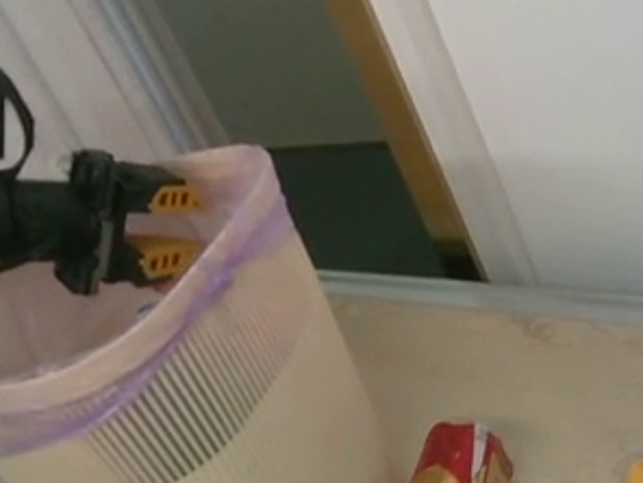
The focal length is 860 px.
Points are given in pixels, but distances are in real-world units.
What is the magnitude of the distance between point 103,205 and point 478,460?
1.046ft

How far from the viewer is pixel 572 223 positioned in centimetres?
86.3

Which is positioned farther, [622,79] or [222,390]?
[622,79]

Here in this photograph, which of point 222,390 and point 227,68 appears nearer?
point 222,390

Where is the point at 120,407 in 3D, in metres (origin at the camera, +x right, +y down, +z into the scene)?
(-0.111, 0.091, 0.469)

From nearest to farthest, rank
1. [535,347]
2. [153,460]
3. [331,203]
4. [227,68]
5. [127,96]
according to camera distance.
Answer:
1. [153,460]
2. [535,347]
3. [127,96]
4. [331,203]
5. [227,68]

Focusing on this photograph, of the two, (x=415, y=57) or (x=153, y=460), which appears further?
(x=415, y=57)

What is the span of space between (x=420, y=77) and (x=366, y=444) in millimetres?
383

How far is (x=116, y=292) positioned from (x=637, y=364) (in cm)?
43.0

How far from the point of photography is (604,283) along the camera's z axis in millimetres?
891

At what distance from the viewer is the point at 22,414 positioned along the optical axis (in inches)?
18.53

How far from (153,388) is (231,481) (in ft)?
0.28

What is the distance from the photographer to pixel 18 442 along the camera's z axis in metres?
0.50

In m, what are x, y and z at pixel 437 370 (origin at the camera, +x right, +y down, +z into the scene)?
(0.105, 0.118, 0.807)

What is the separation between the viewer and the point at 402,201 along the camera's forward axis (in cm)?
271.9

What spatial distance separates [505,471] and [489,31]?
14.86 inches

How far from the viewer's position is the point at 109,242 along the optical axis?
0.57m

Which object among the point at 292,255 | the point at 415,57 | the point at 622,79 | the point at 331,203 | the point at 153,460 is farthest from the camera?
the point at 331,203

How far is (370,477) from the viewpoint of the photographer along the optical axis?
0.64 metres

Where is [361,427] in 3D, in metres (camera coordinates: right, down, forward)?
(0.028, 0.135, 0.637)

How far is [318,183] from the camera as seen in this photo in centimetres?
314.2

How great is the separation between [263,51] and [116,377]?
2.69 meters

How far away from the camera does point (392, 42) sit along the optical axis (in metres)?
0.85
